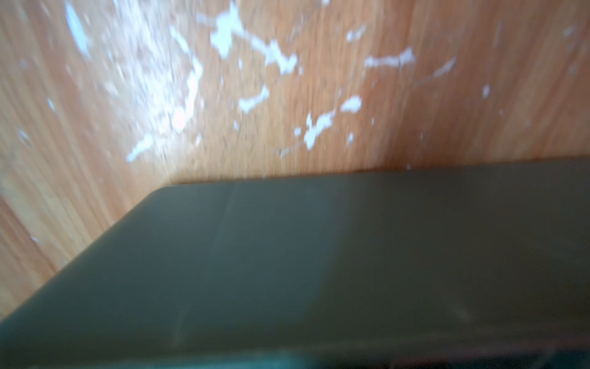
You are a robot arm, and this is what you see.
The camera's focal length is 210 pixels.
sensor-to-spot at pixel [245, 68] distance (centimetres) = 9.1
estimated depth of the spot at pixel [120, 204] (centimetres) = 11.6
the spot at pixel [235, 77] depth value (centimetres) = 9.2
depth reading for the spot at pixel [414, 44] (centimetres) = 9.1
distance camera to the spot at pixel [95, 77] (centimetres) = 8.8
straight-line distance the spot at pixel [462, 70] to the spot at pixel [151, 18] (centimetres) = 13.7
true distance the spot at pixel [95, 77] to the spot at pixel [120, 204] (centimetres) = 6.2
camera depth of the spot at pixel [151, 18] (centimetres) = 8.1
